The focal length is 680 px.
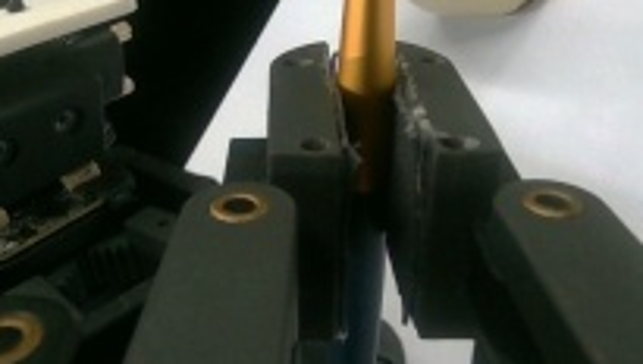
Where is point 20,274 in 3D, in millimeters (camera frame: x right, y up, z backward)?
(-74, -22, -167)

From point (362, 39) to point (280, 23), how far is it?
1.334 feet

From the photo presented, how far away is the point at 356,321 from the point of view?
109 mm

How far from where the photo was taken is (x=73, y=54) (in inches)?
6.91

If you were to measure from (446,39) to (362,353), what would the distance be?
0.246m

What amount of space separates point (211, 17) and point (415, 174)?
97.8cm

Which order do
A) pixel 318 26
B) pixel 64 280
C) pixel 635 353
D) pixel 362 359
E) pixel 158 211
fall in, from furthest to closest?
pixel 318 26
pixel 158 211
pixel 64 280
pixel 362 359
pixel 635 353

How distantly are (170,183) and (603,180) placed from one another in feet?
0.462

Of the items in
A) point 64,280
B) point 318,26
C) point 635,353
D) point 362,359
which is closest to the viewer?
point 635,353

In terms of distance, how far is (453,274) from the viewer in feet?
0.282

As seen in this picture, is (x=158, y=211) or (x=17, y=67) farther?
(x=158, y=211)

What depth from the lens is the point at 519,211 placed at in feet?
0.247

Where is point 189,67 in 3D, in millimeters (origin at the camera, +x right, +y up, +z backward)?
(-200, 174, -1018)

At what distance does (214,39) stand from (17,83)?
88.6 centimetres

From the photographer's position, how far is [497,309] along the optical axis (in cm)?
7.7

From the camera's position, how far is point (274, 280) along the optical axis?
0.066m

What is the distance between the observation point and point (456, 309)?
0.290 ft

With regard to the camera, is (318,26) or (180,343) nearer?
(180,343)

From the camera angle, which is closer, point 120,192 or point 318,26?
point 120,192

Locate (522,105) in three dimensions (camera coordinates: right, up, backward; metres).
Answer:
(0.080, 0.031, -0.272)

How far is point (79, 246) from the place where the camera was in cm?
17.6

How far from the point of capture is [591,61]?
25.3 cm

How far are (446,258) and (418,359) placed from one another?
0.185m
